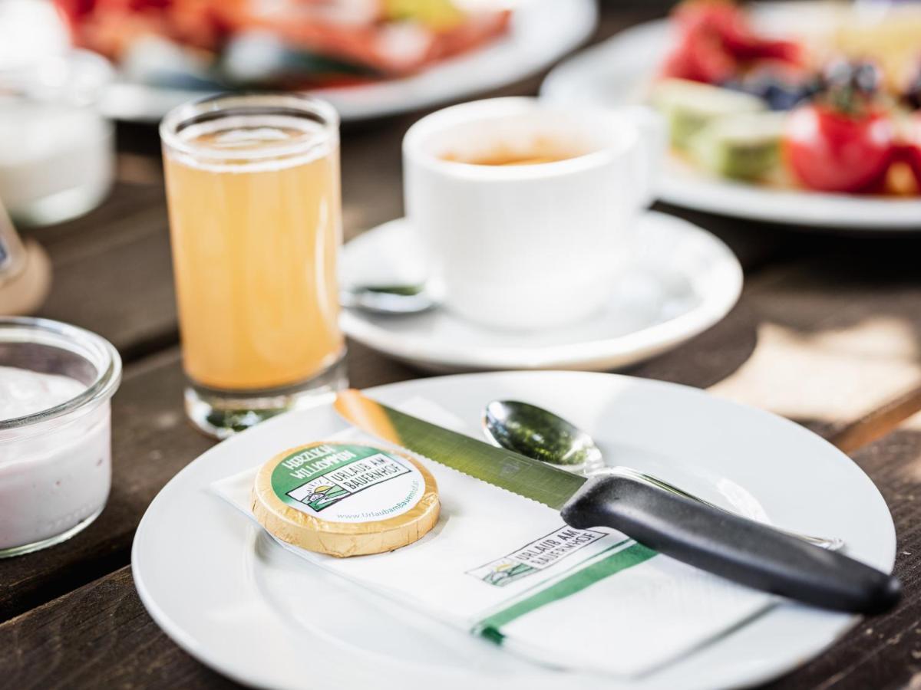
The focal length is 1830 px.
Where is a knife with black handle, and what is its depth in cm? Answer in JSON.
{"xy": [644, 514], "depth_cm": 55.4}
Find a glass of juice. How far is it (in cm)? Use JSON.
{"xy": [254, 254], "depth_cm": 69.4}
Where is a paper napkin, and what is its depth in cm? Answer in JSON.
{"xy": [539, 579], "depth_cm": 55.6}
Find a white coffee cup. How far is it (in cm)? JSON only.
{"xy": [526, 208], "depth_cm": 74.2}
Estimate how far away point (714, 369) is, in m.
0.744
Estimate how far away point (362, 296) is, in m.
0.784
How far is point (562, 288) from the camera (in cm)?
75.9
